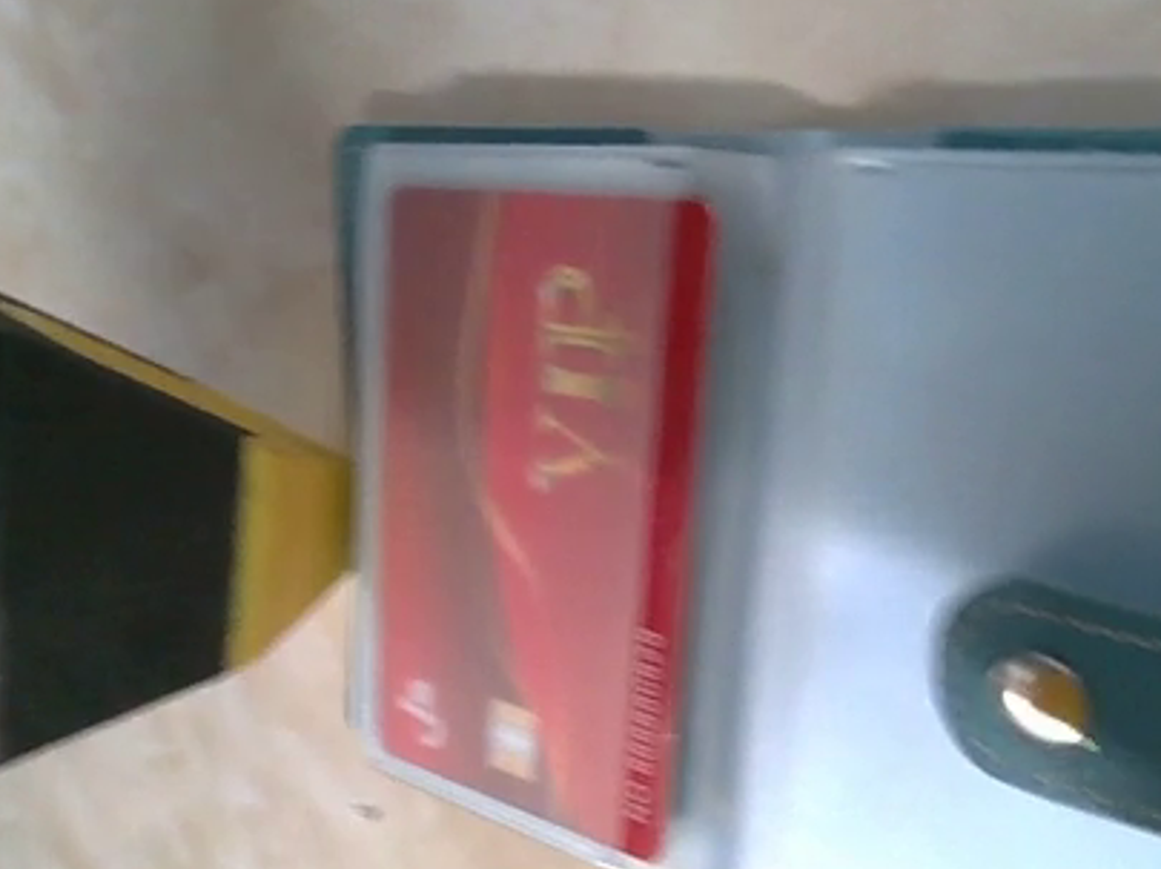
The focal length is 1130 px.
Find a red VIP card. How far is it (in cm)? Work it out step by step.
Position in the image: (543, 322)
Edge pixels: (515, 805), (553, 192)
Size in the image = sqrt((553 - 515)^2 + (805 - 192)^2) = 614 px
Actual size: about 8.5 cm
Depth = focal length * actual size / size in the image = 1130 * 8.5 / 614 = 15.6 cm
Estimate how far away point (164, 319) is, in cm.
22.5
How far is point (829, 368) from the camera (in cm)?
12.8
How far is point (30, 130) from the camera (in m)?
0.244
